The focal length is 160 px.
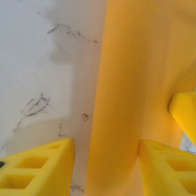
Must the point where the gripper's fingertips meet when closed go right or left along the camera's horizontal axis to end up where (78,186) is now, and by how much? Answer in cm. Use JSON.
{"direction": "left", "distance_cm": 1.8}

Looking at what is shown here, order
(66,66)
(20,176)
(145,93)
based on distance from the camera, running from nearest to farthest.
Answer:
(20,176) < (66,66) < (145,93)

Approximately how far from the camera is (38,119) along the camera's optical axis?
82mm

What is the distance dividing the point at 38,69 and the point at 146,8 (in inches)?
2.54

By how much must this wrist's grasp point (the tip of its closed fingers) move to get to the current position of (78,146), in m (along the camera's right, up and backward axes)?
(-0.017, 0.001, 0.000)

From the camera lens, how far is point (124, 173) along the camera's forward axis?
111mm

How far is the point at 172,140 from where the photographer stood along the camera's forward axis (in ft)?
0.42

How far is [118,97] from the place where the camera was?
0.09 metres

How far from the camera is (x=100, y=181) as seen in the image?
106 mm

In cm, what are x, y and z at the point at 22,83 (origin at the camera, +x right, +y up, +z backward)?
(-3.4, 0.7, -7.4)

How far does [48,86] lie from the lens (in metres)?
0.08

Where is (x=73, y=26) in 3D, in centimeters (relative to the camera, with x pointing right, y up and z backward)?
(-1.1, 3.4, -7.6)

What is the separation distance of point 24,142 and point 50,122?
1.6cm

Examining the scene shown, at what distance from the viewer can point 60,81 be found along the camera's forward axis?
8.1 centimetres

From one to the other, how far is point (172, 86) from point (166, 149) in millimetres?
52

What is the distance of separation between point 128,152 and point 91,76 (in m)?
0.06

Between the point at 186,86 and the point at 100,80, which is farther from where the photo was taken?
the point at 186,86

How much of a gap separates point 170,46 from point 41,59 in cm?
7.8

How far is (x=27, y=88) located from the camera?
76 mm

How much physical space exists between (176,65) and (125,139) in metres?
0.06

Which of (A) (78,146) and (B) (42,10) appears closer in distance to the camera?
(B) (42,10)

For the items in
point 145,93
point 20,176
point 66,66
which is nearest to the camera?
point 20,176

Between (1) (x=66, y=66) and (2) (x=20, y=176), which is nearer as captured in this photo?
(2) (x=20, y=176)

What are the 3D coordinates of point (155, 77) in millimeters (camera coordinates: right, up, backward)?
(37, 13, -100)

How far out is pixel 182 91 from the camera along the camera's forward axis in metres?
0.12

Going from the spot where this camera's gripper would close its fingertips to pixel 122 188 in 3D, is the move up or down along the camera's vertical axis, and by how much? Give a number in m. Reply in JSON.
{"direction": "down", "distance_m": 0.036}

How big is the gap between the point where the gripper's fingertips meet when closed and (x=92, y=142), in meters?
0.009
